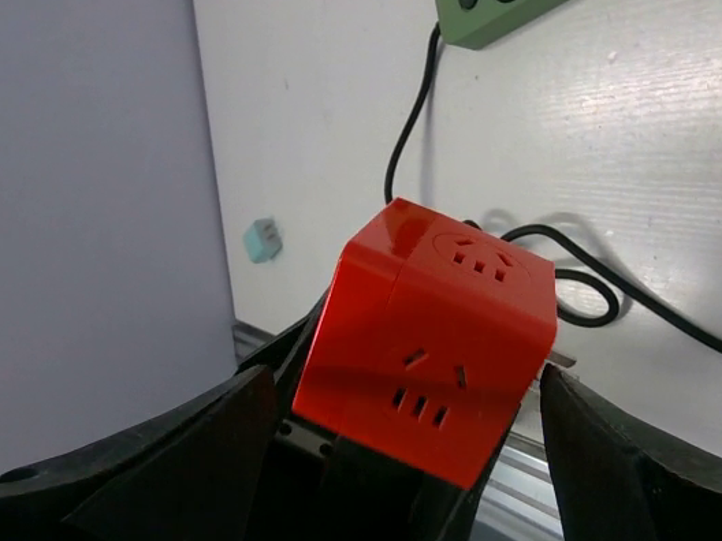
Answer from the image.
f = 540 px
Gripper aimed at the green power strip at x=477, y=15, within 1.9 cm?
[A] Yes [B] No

B

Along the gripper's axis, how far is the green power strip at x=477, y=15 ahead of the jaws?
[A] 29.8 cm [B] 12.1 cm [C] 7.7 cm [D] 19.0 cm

A

